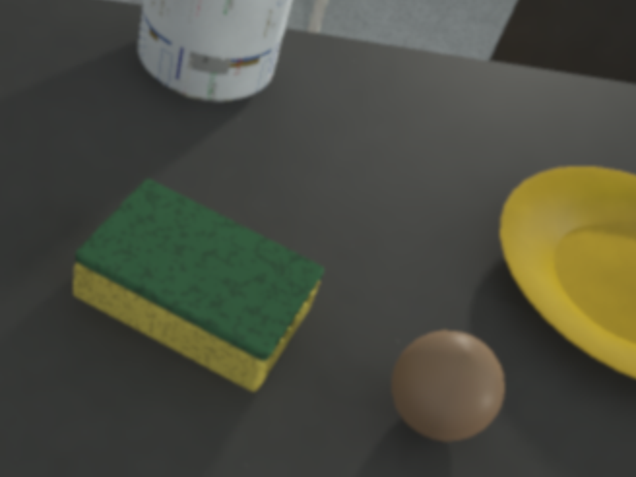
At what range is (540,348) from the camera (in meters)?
0.408

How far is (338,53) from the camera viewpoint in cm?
53.4

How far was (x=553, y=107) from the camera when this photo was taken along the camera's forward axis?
54.9 cm

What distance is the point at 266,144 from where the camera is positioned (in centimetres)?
46.0

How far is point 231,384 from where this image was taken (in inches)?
13.78

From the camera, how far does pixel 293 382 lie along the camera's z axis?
0.359 m

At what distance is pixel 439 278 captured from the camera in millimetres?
423

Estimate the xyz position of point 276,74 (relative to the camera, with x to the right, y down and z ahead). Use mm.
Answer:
(-24, -90, 504)

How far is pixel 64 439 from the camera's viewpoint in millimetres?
313

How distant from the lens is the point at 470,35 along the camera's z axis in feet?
7.721
